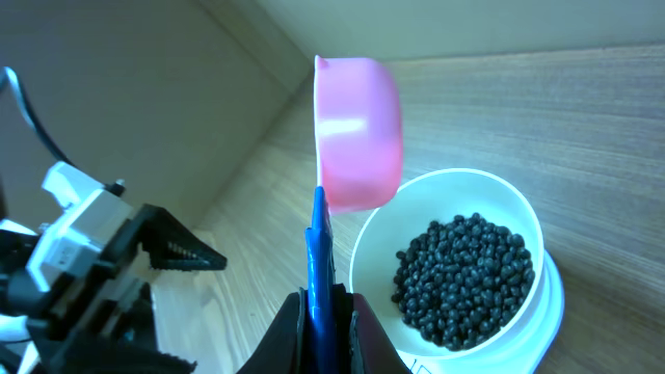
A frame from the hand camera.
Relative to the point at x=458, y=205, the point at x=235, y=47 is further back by 537 mm.
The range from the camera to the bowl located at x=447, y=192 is 333 mm.
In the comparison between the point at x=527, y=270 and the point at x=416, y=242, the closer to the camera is the point at x=527, y=270.
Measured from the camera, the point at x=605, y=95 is 359 mm away.
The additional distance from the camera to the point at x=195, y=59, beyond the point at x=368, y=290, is 514 mm.
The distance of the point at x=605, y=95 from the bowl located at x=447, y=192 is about 210 mm.
